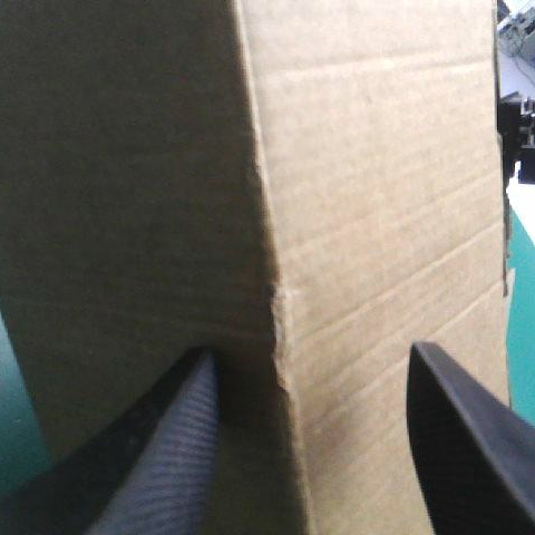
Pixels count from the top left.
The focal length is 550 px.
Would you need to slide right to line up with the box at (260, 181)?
no

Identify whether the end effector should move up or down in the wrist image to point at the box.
up

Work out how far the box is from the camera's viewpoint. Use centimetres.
10.1

